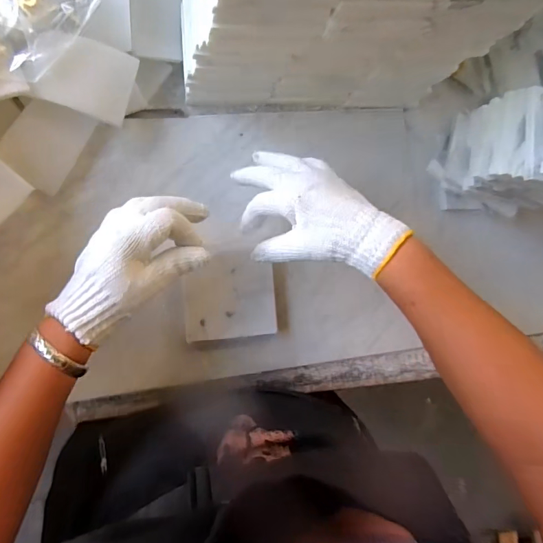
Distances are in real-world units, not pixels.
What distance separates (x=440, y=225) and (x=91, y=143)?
0.447m

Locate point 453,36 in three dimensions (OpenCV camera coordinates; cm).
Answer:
(17.2, -22.6, 39.3)

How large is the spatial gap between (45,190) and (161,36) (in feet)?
0.704

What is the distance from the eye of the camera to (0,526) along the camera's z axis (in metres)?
0.293

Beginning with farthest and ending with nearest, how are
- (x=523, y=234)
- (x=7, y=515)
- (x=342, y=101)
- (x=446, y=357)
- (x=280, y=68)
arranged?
(x=523, y=234), (x=342, y=101), (x=280, y=68), (x=446, y=357), (x=7, y=515)

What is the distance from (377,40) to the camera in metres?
0.386

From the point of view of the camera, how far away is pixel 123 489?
339 millimetres

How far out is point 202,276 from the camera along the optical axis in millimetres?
458

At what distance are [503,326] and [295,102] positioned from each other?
328mm

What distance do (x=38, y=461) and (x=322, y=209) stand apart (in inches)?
11.84

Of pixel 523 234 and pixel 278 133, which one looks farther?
pixel 523 234

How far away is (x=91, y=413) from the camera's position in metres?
0.460

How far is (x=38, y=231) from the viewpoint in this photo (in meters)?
0.427

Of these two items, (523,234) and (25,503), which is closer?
(25,503)

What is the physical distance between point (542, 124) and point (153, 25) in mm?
416

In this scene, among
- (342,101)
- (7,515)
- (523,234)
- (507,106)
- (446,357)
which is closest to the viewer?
(7,515)

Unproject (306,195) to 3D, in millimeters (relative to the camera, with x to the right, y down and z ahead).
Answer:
(29, -70, 374)

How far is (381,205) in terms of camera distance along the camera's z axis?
1.789ft

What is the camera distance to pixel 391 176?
1.768 feet

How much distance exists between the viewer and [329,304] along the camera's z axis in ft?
1.682

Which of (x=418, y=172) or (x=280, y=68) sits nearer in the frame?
(x=280, y=68)

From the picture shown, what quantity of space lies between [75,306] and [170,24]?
0.326m

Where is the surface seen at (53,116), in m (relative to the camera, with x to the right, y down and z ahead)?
(-0.233, -0.166, 0.407)
